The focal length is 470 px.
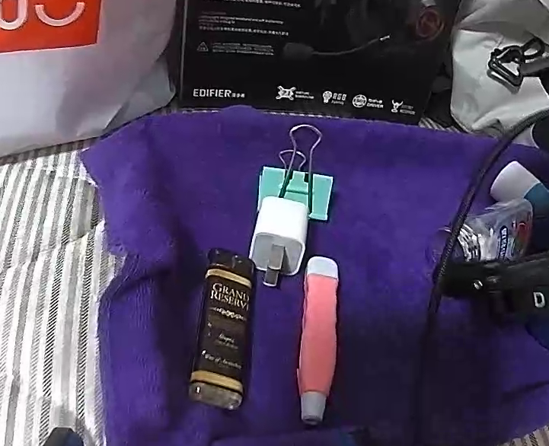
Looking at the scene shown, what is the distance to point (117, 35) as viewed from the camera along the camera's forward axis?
254 mm

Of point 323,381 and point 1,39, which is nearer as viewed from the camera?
point 323,381

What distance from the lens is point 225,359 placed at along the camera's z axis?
0.187 metres

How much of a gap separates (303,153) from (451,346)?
0.150 m

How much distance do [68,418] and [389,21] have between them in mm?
339

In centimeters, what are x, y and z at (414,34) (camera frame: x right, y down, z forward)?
(11.3, -15.3, 34.3)

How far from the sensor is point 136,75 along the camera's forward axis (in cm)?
29.8

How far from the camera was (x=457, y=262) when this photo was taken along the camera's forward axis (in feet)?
0.793

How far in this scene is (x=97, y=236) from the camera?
0.247 meters

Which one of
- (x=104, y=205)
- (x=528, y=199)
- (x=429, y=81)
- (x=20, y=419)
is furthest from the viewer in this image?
(x=429, y=81)

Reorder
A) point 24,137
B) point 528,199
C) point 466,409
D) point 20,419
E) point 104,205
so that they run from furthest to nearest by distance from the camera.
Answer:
point 528,199 → point 24,137 → point 104,205 → point 466,409 → point 20,419

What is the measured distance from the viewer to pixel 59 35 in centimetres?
22.3

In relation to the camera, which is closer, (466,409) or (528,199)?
(466,409)

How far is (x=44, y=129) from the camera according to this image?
26.6 cm

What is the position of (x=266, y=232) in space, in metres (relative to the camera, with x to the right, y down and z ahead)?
(-0.004, 0.005, 0.225)

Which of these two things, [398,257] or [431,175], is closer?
[398,257]

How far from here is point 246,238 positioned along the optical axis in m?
0.255

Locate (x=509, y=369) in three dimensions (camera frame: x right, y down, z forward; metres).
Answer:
(0.131, 0.073, 0.224)

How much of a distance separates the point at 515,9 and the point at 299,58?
186mm

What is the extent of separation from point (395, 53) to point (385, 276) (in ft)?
0.647

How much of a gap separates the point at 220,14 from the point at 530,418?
0.314 m

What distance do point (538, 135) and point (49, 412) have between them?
1.326 feet

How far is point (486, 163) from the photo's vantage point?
318 mm
